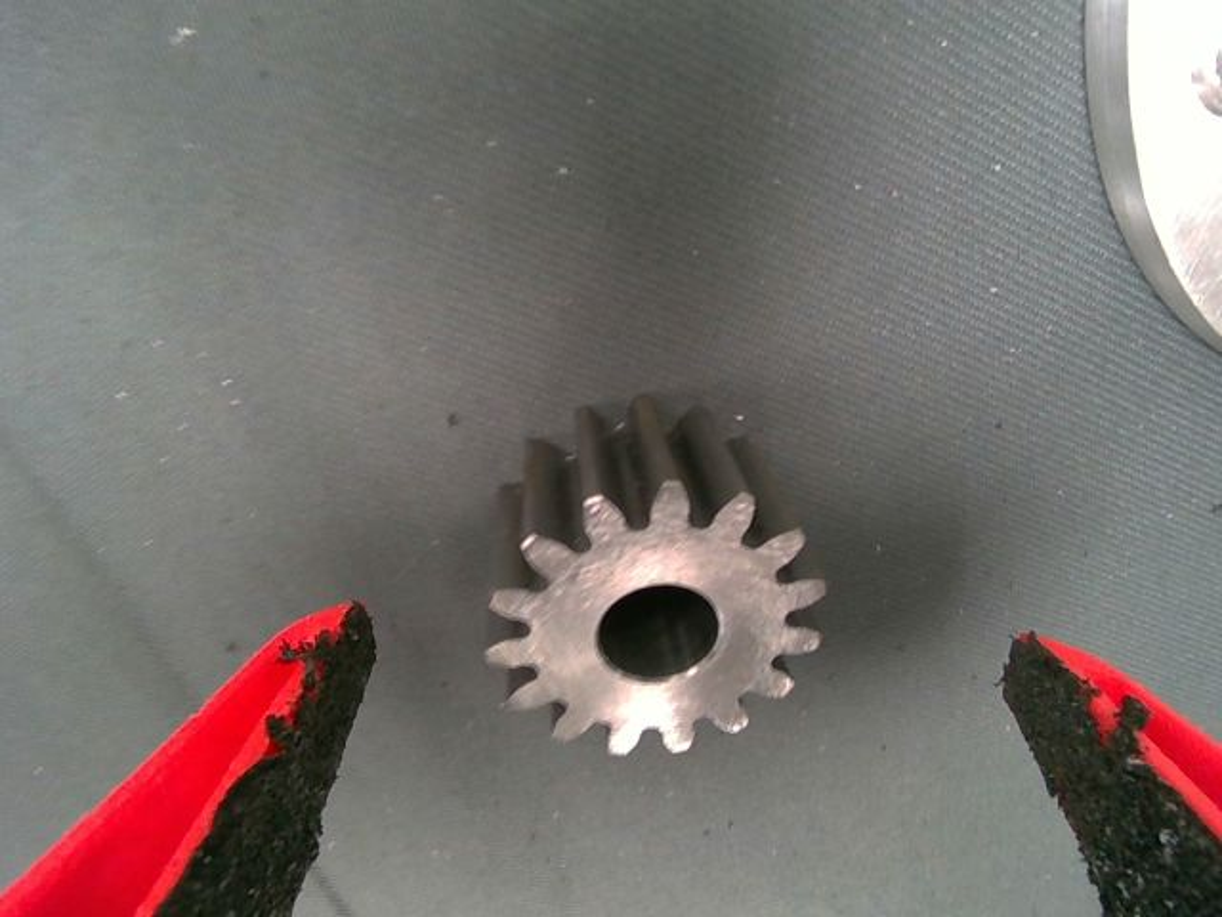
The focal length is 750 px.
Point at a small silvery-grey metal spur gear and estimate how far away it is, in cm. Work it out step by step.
Pixel: (621, 648)
Edge pixels: (500, 564), (823, 593)
Size in pixels = √((823 − 500)² + (593 − 564)²) = 324 px
Actual size ≈ 3.9 cm
Depth = focal length × actual size ÷ size in pixels = 750 × 3.9 ÷ 324 = 9.0 cm
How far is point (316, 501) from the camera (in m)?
0.104
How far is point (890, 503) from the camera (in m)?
0.116
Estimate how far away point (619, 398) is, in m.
0.102
